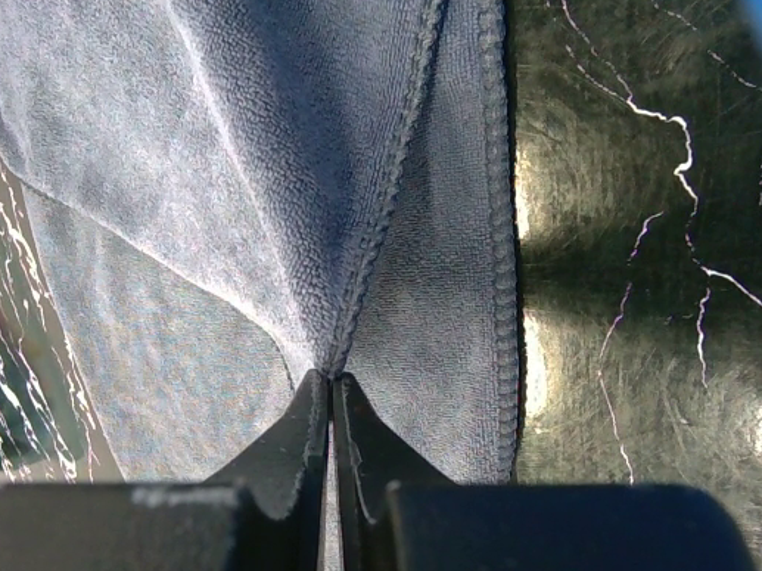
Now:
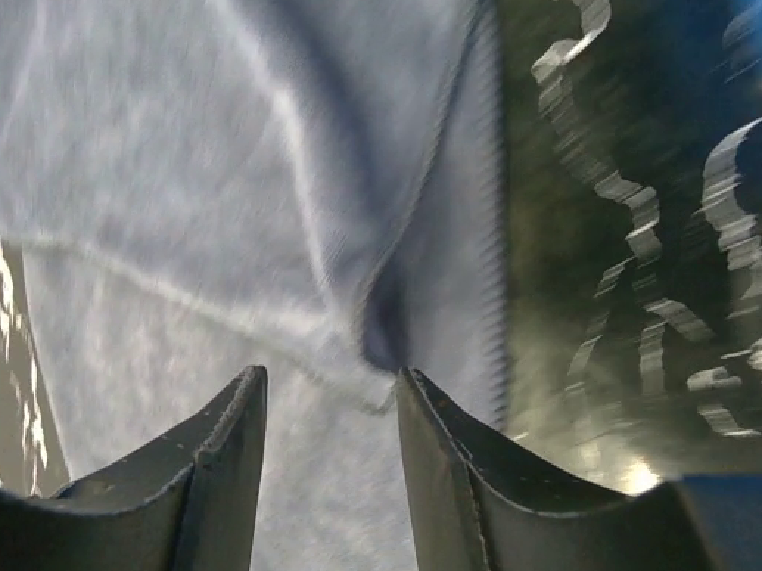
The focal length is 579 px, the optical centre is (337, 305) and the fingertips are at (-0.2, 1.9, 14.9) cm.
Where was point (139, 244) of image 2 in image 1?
[119, 202]
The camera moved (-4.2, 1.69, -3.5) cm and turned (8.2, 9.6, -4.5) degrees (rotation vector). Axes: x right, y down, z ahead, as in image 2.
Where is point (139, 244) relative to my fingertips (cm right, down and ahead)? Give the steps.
Same point in image 1: (119, 202)
Lens distortion: small
Without the rotation = (119, 202) rotated by (-8.2, -9.6, 4.5) degrees = (11, 259)
Disparity in x = 11 - 139 = -128 px
Pixels from centre = 11 - 337 = -326 px
Depth = (focal length * move right - pixels from centre * move ahead) / disparity = (579 * (-4.2) - (-326) * (-3.5)) / (-128) = (-2431.8 - 1141) / (-128) = -3572.8 / (-128) = 27.9 cm
Right of the camera = (x - centre x) * depth / focal length = (139 - 337) * 27.9 / 579 = -9.5 cm
Down from the camera = (y - centre y) * depth / focal length = (244 - 305) * 27.9 / 579 = -2.9 cm
Offset = (right, down, depth) - fingertips = (-9.5, -2.9, 27.9) - (-0.2, 1.9, 14.9) = (-9.3, -4.8, 13.0) cm
Between the fingers? no
